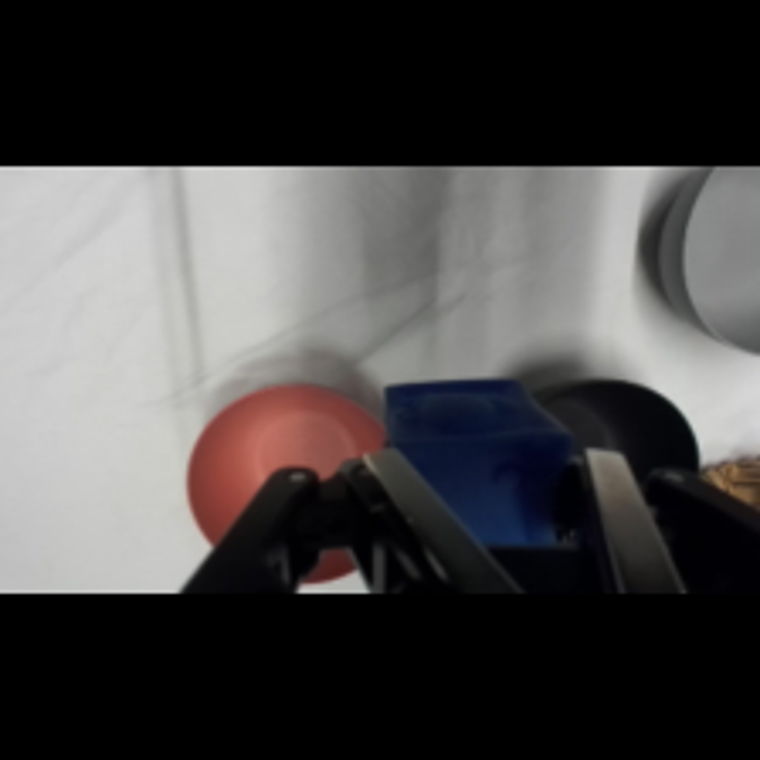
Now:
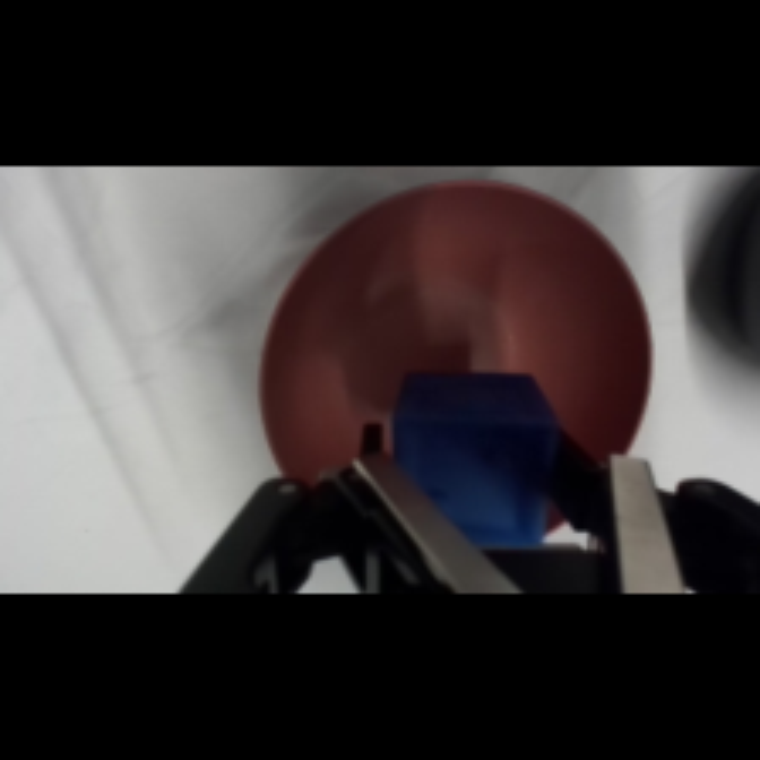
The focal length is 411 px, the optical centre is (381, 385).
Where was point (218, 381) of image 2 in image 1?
[175, 438]
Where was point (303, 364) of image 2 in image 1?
[224, 445]
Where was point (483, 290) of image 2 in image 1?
[345, 424]
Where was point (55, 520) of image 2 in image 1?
[50, 496]
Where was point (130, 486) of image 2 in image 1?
[103, 487]
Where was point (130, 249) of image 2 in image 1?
[144, 354]
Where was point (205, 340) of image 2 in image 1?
[173, 413]
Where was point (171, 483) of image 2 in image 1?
[129, 491]
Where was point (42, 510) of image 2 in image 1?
[43, 488]
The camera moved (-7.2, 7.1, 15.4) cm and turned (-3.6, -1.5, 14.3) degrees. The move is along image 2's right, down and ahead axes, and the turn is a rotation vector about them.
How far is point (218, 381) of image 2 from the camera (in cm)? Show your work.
Match in image 1: (175, 438)
Lens distortion: small
Without the rotation = (175, 438) rotated by (3.6, 1.5, -14.3) degrees = (206, 458)
Shift in y = 458 - 381 = 77 px
Pixels from centre = 458 - 385 = 73 px
Depth = (focal length × move down - pixels from centre × move ahead) / shift = (411 × 7.1 - 73 × 15.4) / 77 = (2918.1 - 1124.2) / 77 = 1793.9 / 77 = 23.3 cm
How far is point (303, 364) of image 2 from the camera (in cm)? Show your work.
Match in image 1: (224, 445)
Lens distortion: small
Without the rotation = (224, 445) rotated by (3.6, 1.5, -14.3) degrees = (254, 453)
Shift in y = 453 - 364 = 89 px
Pixels from centre = 453 - 385 = 68 px
Depth = (focal length × move down - pixels from centre × move ahead) / shift = (411 × 7.1 - 68 × 15.4) / 89 = (2918.1 - 1047.2) / 89 = 1870.9 / 89 = 21.0 cm
